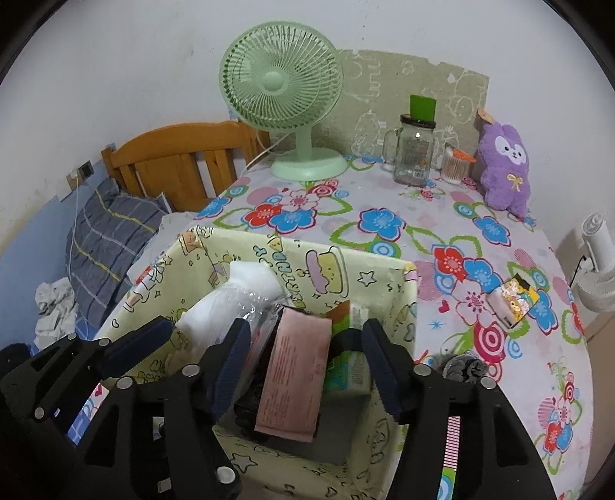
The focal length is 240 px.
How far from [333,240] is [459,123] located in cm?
45.4

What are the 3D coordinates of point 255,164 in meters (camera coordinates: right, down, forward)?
(-0.126, -0.252, 0.556)

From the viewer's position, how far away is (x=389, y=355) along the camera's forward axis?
0.265 feet

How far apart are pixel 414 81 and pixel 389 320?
1.766 feet

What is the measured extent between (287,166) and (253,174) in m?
0.09

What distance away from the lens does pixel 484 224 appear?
0.34 meters

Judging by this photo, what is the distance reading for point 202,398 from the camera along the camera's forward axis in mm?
64

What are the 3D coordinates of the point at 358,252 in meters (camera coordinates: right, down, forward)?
(0.037, -0.008, 0.162)

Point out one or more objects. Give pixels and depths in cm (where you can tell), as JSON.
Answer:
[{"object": "small snack packet", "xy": [515, 304]}, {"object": "green fan", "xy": [285, 89], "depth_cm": 29.9}, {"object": "green packet", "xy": [350, 369], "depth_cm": 14.3}, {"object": "purple plush toy", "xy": [504, 165]}, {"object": "pink packet", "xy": [296, 381], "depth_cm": 14.3}, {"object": "cotton-swab cup", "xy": [454, 165], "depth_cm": 41.4}]

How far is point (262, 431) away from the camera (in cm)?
12.1

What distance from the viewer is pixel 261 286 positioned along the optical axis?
171mm

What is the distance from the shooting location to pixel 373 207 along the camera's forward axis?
380 mm

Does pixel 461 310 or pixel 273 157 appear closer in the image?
pixel 461 310

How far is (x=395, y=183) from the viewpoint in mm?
443

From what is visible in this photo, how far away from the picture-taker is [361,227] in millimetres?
341

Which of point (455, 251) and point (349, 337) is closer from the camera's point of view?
point (349, 337)

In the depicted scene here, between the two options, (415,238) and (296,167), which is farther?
(296,167)

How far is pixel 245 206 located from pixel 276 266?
10.15 inches
